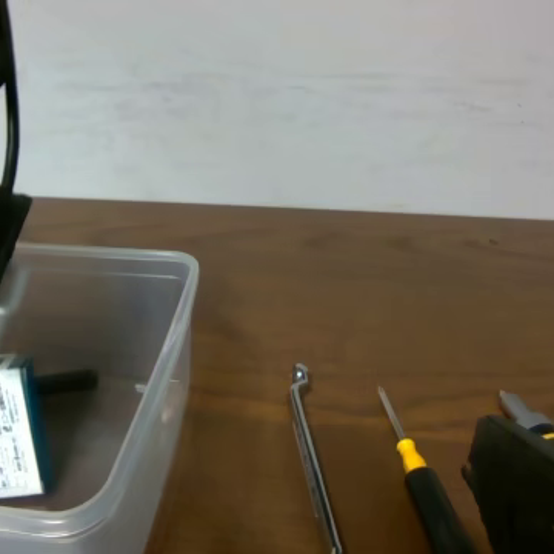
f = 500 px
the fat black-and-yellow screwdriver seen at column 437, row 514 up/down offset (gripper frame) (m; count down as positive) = 0.143
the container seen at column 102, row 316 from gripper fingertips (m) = 0.254
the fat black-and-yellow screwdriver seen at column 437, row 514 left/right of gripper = right
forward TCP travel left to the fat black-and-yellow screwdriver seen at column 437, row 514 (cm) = 10.7
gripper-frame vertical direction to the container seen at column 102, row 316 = down
